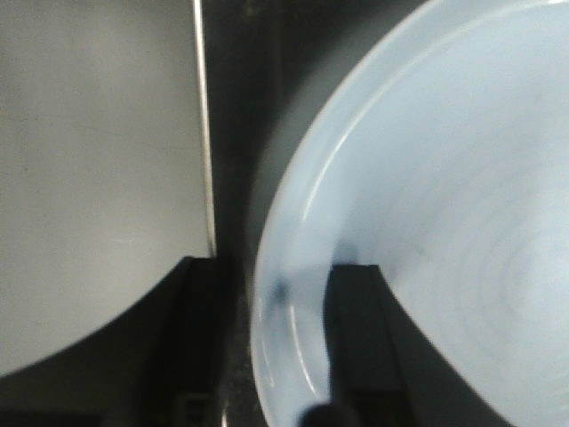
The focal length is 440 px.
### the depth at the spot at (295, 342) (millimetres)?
119 millimetres.

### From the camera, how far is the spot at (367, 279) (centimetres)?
10.6 centimetres.

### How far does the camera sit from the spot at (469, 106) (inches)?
4.4 inches.

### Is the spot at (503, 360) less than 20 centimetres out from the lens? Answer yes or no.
Yes.

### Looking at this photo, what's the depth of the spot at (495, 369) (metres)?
0.127 metres.

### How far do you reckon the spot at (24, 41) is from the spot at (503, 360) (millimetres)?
892 millimetres.

